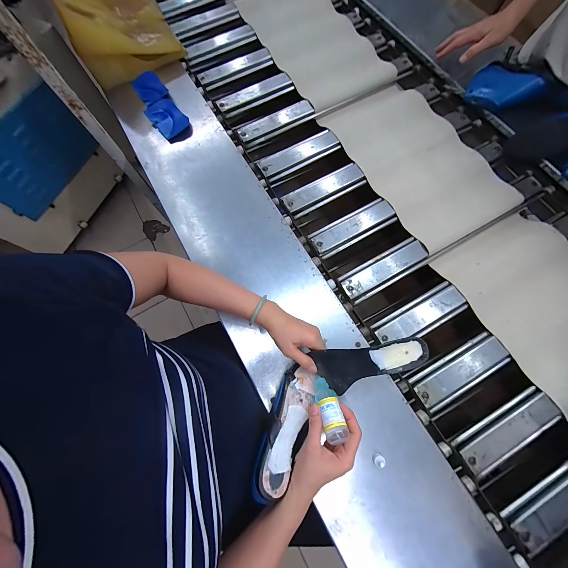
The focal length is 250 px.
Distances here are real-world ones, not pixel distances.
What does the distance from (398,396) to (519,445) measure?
260mm

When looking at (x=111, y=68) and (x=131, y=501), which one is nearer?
(x=131, y=501)

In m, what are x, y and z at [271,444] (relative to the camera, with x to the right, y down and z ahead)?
(-0.018, 0.240, 0.371)

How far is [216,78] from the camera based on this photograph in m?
0.80

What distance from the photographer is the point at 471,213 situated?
63.2cm

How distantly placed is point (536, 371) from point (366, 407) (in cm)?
36.2

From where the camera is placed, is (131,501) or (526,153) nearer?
(131,501)

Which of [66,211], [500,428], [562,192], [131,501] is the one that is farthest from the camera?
[66,211]

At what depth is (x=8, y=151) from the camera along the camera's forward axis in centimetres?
97.0

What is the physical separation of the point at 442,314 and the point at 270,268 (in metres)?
0.40

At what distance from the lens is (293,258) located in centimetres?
56.4

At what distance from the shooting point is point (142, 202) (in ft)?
4.77

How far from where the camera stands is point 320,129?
74.8 centimetres

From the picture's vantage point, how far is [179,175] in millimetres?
649

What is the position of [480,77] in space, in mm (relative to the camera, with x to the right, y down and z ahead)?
(545, -572, 687)

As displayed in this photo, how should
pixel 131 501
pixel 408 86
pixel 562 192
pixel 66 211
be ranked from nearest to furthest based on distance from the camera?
pixel 131 501 < pixel 562 192 < pixel 408 86 < pixel 66 211

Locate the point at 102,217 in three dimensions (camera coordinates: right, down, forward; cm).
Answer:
(-109.0, -40.2, 149.0)

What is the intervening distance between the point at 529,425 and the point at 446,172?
0.59 m

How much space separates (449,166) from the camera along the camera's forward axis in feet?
2.13

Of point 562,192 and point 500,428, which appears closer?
point 500,428

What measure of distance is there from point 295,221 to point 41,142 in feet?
3.97

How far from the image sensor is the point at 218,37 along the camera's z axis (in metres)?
0.84

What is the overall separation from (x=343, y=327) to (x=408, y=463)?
0.864 feet
